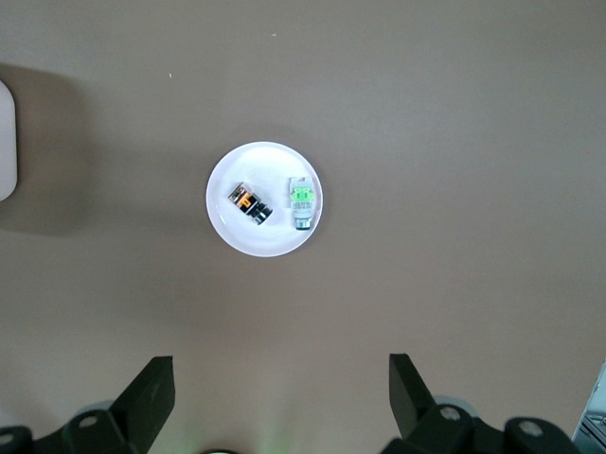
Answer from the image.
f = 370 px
According to the camera on the gripper, do we move up or down to point at the plate at 266,165?
Answer:
up
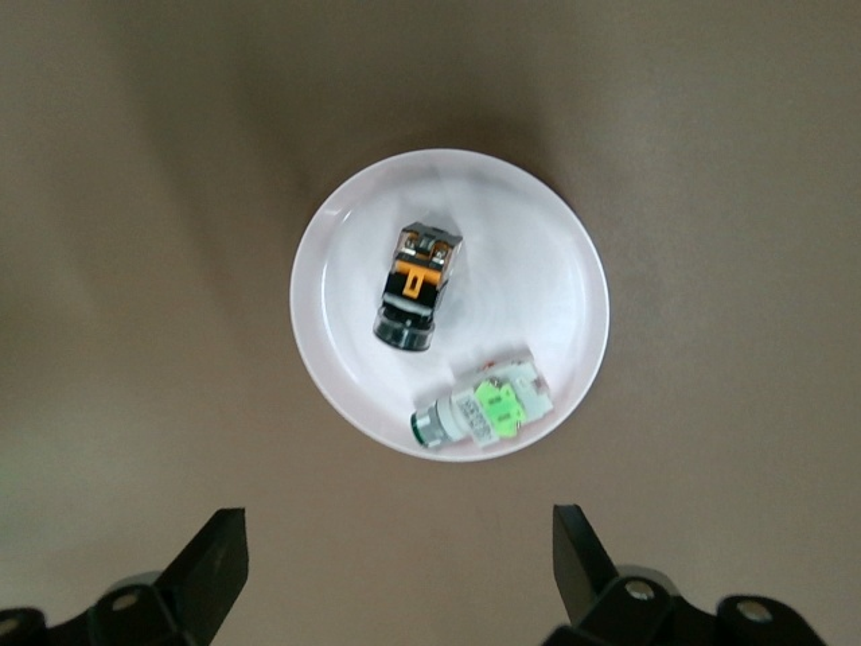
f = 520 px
According to the camera on the gripper, do we move up or down to point at the plate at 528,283?
Answer:
up
